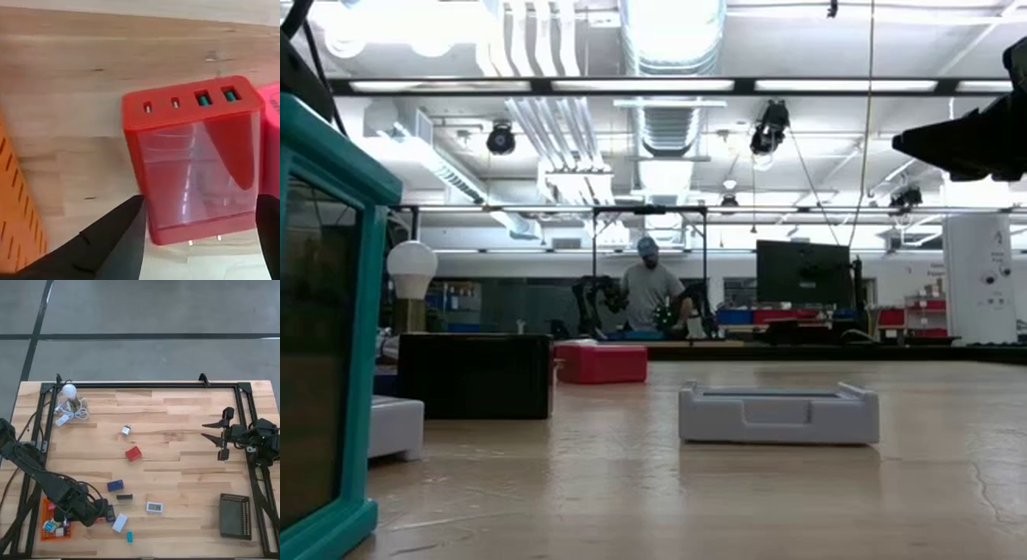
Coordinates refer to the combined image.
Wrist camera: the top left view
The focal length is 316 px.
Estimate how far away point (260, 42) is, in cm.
10.5
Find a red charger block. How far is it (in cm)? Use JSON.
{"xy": [192, 153], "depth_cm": 10.1}
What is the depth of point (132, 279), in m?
0.084
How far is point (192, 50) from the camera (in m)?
0.104
